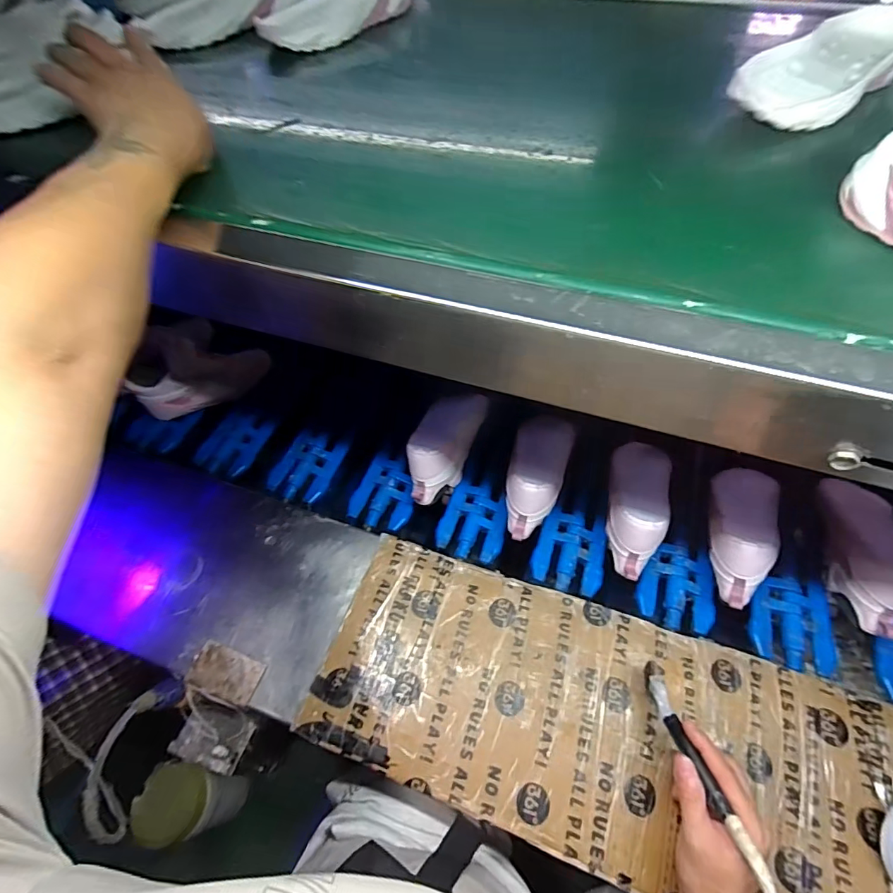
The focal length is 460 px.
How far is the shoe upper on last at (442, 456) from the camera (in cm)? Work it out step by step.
Edges: (466, 394), (420, 505)
True size ~ 17.8 cm
Size in pixels = sqrt((466 - 420)**2 + (505 - 394)**2) = 120 px
Depth = focal length * true size / size in pixels = 460 * 17.8 / 120 = 68.2 cm
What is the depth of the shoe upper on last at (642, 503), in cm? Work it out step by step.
Edges: (642, 442), (632, 581)
True size ~ 18.1 cm
Size in pixels = sqrt((642 - 632)**2 + (581 - 442)**2) = 139 px
Depth = focal length * true size / size in pixels = 460 * 18.1 / 139 = 59.9 cm
